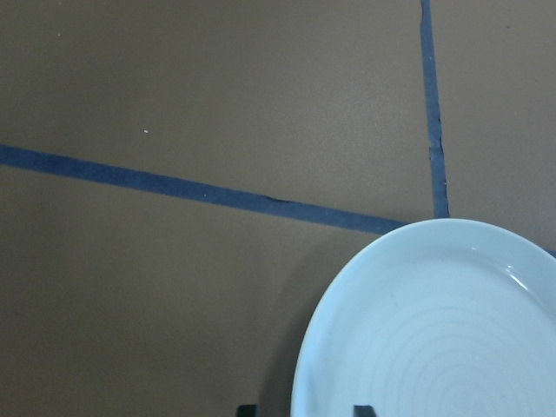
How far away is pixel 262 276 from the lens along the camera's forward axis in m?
0.19

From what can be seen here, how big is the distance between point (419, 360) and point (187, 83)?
0.602 feet

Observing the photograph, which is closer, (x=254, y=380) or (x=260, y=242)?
(x=254, y=380)

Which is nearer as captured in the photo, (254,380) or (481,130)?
(254,380)

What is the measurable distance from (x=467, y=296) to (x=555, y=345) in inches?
2.19

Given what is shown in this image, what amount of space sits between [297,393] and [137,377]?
0.07 m

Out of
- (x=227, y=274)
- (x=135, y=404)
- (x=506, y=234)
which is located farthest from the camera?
(x=506, y=234)

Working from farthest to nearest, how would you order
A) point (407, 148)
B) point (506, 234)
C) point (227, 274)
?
point (407, 148), point (506, 234), point (227, 274)

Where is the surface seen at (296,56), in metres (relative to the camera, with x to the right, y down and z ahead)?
(0.011, -0.093, 0.244)

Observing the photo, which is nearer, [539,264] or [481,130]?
[539,264]

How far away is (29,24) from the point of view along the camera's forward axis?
20.8cm

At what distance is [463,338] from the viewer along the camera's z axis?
0.20 meters

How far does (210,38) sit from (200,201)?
0.334 ft

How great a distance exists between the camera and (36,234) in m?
0.17

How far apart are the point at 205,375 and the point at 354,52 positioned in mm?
206

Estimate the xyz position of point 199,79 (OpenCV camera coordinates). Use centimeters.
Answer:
(-4.3, -7.2, 22.1)

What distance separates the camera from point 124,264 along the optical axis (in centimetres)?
17.8

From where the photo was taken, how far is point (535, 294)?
0.707 feet

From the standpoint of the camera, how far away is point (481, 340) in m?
0.20

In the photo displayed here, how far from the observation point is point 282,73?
9.32 inches

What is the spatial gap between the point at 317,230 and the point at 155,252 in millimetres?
80

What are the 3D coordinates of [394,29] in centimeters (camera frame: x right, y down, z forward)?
(7.9, -12.2, 27.3)

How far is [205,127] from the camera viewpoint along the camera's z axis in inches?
8.34
